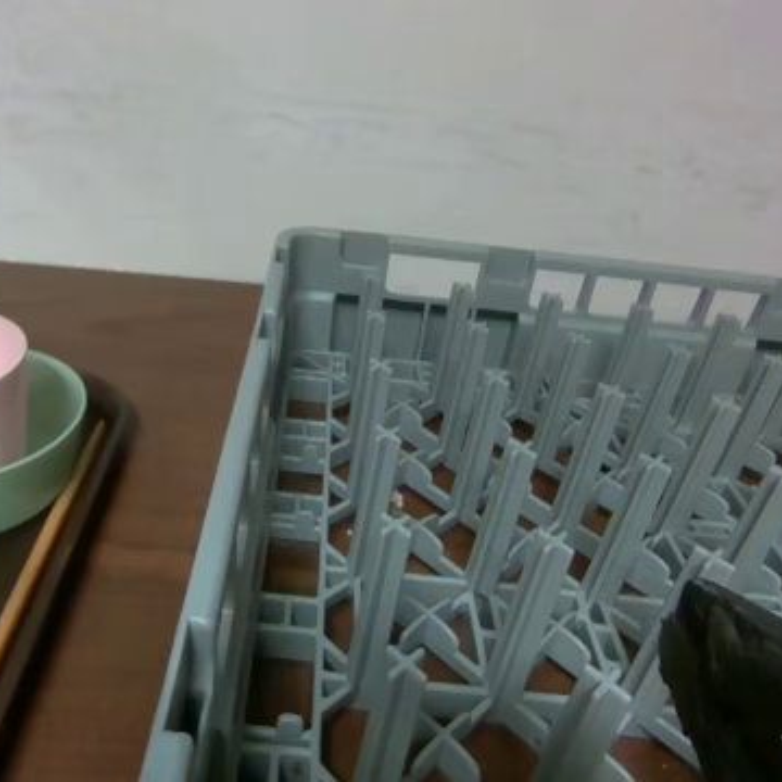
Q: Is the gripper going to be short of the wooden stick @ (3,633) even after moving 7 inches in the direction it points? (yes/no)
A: No.
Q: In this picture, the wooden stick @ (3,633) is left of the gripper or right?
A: Left.
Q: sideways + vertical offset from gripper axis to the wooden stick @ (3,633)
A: 4.7 inches to the left; 5.1 inches down.
